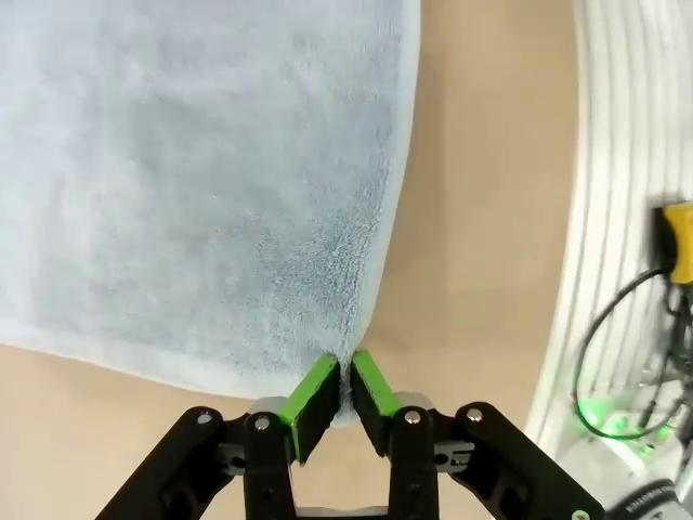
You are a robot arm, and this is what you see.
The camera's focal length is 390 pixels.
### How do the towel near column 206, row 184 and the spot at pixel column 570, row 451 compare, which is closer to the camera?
towel near column 206, row 184

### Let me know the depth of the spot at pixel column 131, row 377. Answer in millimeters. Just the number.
212

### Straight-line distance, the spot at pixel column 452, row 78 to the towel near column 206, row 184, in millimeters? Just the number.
130

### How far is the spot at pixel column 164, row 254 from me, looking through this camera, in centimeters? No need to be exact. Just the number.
18

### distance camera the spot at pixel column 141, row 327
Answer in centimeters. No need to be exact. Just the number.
19

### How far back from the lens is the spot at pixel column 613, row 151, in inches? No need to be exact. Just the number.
12

